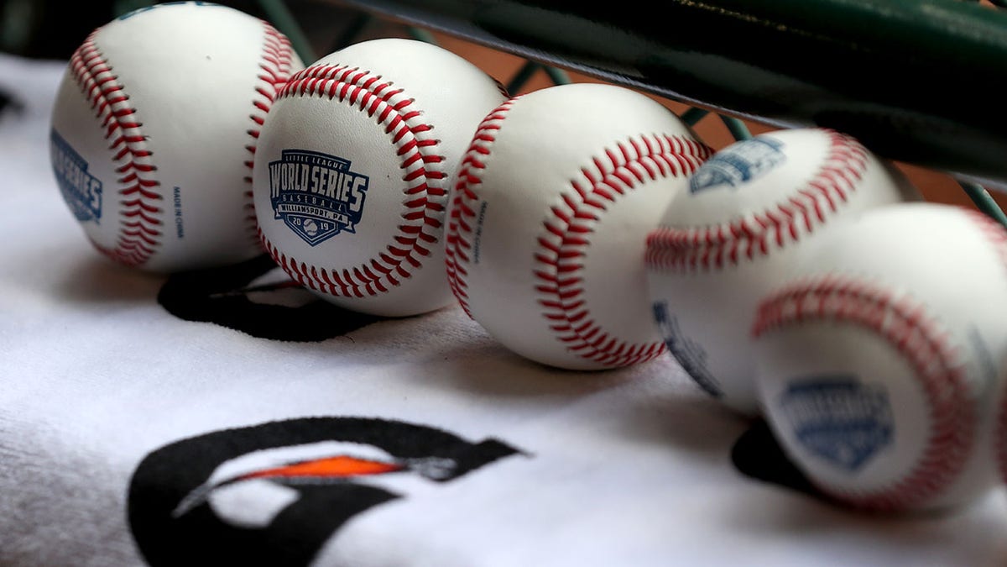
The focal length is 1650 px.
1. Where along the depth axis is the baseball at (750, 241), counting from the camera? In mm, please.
Approx. 426 millimeters
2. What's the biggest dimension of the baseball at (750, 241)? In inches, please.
Approx. 2.8 inches
